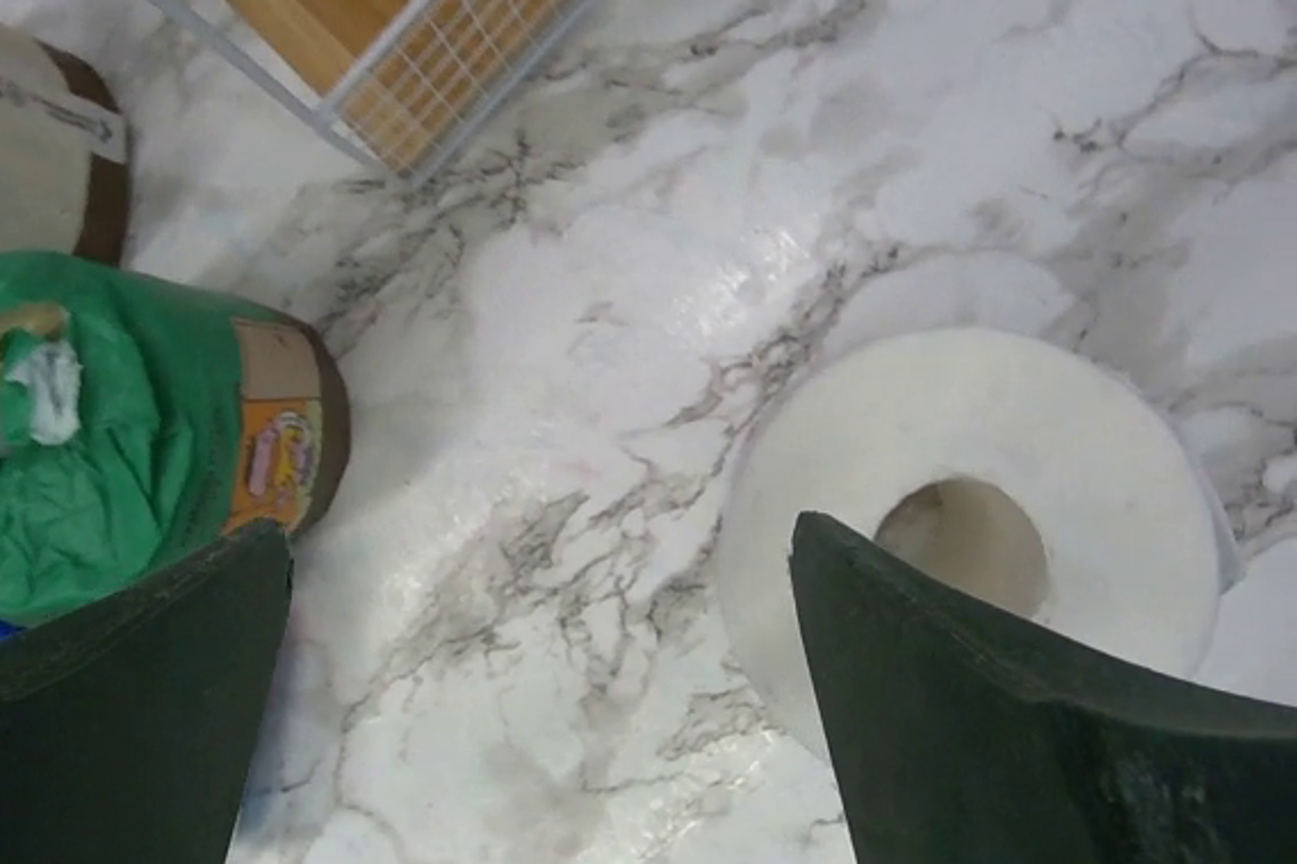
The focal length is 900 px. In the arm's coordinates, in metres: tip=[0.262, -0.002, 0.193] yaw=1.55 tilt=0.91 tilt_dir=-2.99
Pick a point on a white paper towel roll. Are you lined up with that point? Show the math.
White paper towel roll: pixel (985, 452)
Going straight down, the gripper lands at: (668, 484)
Offset right in the picture: about 0.086 m
Offset up in the picture: about 0.013 m
Picture right, in the arm's axes = (cos(yaw), sin(yaw)) = (cos(1.55), sin(1.55)) = (0.021, 1.000)
Picture up, in the arm's axes = (-sin(yaw), cos(yaw)) = (-1.000, 0.021)
Move = offset right * picture right + offset up * picture up = 0.086 * (0.021, 1.000) + 0.013 * (-1.000, 0.021) = (-0.011, 0.086) m
New position = tip + move = (0.262, -0.002) + (-0.011, 0.086) = (0.251, 0.084) m
Distance to move = sqrt((-0.011)^2 + 0.086^2) = 0.087 m
Lined up (within 0.02 m)? 0.087 >= 0.02, so no
